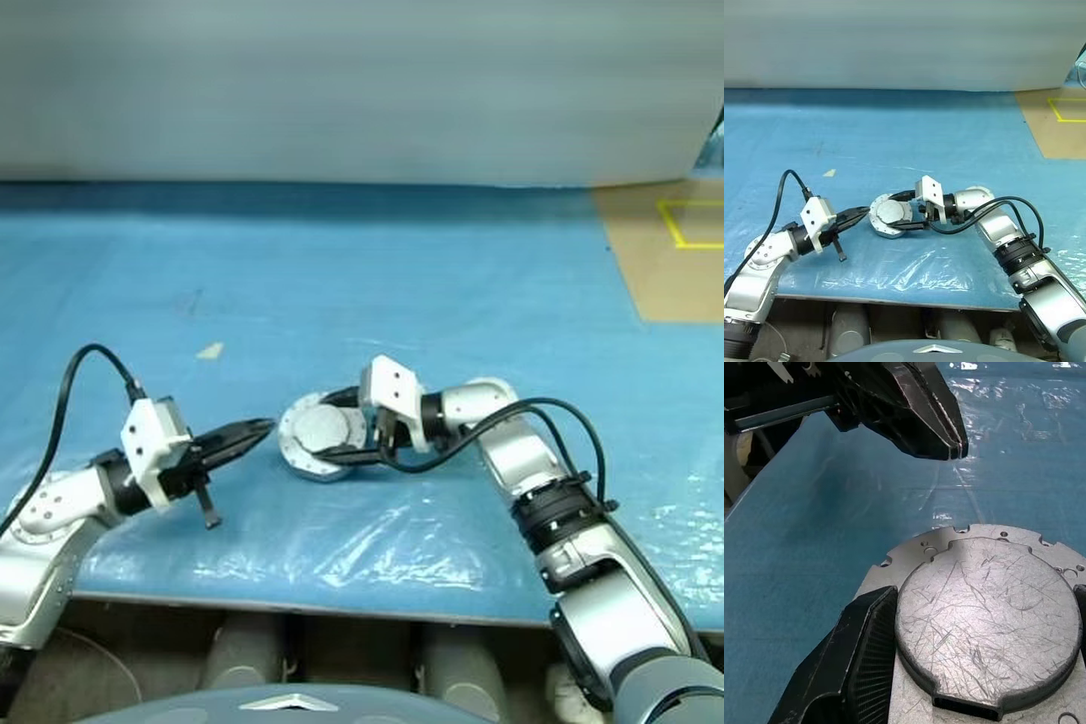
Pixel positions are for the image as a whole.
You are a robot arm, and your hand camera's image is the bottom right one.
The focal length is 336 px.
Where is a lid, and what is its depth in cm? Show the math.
Position in the image: (970, 641)
Edges: (933, 558), (1044, 698)
Size in the image = √((1044 - 933)² + (698 - 558)²) = 179 px
Physical size ≈ 4.9 cm
Distance from the camera = focal length · physical size / size in the image = 336 · 4.9 / 179 = 9.2 cm
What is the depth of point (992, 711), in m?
0.077
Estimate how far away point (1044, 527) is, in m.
0.206
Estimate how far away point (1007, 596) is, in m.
0.093
